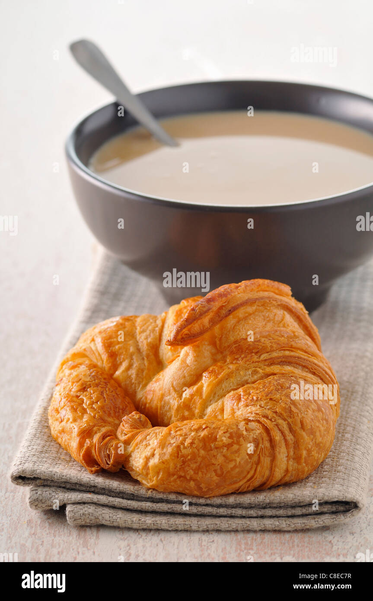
Q1. What's the z-distance of the croissant from the camera? (in centimetres) Leave out the unit.
A1. 44.6

Q2. Say how far the croissant at (202, 394) is from the metal spoon at (116, 86). (in centimetres) Leave out the unit.
A2. 22.0

Q3. Length of the croissant? (in centimetres) Leave out the unit.
A3. 12.0

